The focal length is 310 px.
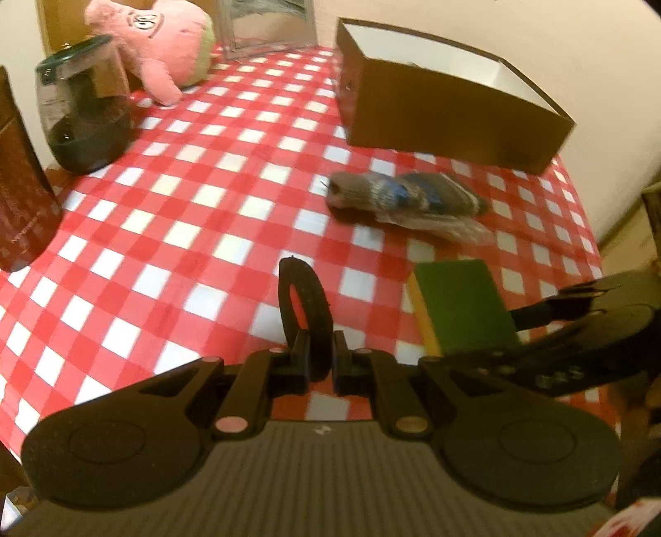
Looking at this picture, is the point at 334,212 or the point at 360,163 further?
the point at 360,163

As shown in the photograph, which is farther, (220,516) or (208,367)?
(208,367)

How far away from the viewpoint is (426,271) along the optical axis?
227 millimetres

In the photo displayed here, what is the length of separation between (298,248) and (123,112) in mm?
280

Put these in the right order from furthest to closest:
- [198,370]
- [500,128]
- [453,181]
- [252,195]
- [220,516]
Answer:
[500,128] → [252,195] → [453,181] → [198,370] → [220,516]

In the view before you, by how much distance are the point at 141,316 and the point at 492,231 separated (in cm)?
35.7

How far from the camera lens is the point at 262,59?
0.507m

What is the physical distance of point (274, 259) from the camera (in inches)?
10.10

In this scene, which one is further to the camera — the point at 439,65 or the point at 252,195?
the point at 439,65

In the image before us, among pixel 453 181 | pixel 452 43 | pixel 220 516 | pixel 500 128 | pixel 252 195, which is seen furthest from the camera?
pixel 452 43

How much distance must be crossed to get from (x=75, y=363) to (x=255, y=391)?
206mm

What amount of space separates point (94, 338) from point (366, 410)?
0.704 ft

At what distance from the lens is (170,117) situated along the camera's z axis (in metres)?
0.366

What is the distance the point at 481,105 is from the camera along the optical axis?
30.1 centimetres

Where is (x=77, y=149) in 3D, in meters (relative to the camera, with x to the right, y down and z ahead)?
(-0.285, -0.131, 0.255)

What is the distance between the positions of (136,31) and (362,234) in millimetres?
425

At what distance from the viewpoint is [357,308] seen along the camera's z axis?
0.784 feet

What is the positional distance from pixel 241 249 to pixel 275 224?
41 mm

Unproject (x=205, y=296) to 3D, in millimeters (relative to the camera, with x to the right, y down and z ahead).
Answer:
(-91, 26, 228)

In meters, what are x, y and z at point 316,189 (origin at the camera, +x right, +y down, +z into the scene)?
(-0.006, -0.074, 0.310)

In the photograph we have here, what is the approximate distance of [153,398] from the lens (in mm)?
65

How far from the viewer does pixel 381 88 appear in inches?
11.44

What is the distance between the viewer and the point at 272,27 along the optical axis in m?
0.484
